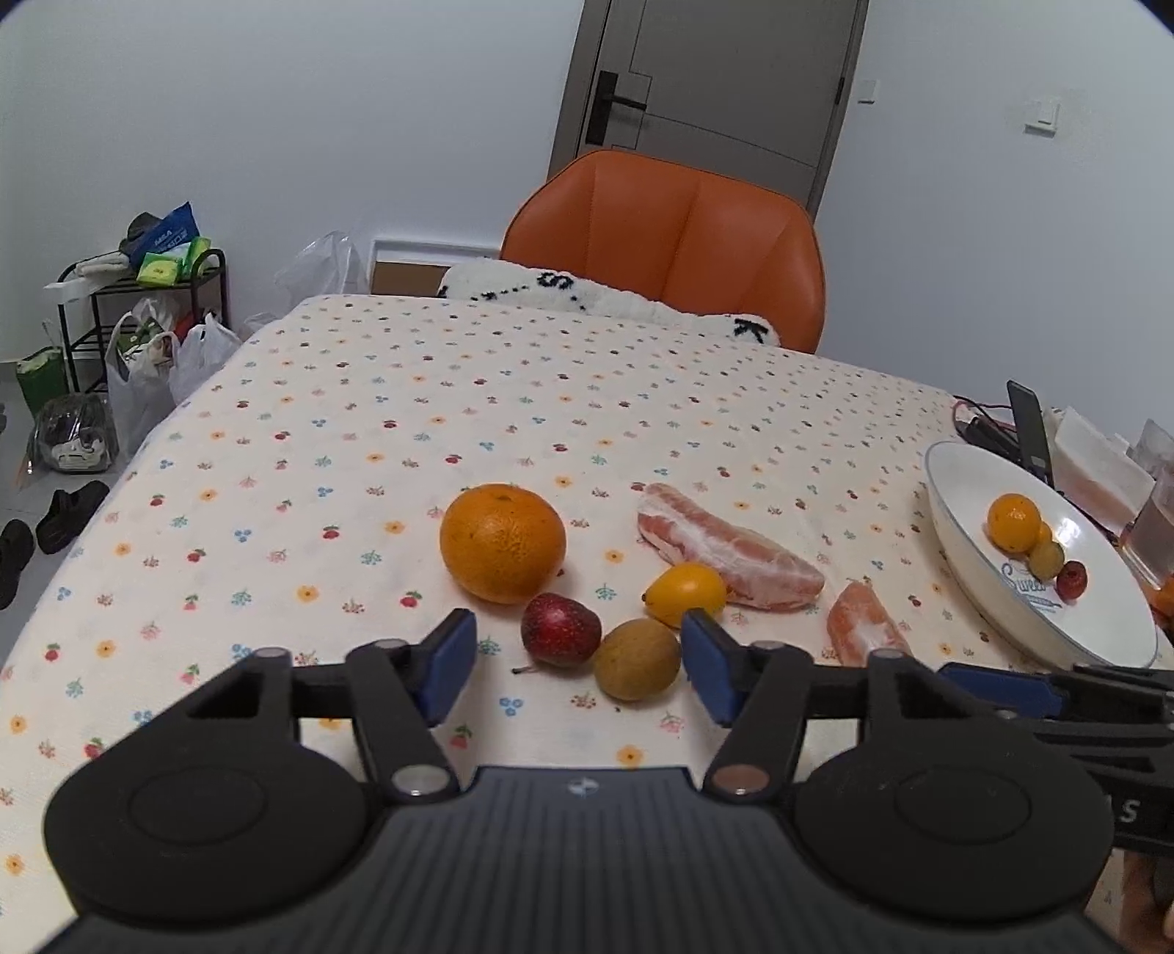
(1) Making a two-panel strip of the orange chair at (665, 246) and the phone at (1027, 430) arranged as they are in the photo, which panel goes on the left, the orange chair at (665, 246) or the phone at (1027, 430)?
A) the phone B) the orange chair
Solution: B
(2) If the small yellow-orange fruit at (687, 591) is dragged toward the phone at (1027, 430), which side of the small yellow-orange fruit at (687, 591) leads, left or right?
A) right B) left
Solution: A
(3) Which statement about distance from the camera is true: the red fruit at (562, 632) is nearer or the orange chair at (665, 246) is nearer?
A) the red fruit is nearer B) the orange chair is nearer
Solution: A
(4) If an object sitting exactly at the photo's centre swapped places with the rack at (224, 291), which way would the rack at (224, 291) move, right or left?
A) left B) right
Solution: B
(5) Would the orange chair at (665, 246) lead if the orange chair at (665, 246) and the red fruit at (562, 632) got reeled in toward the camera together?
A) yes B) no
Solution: B
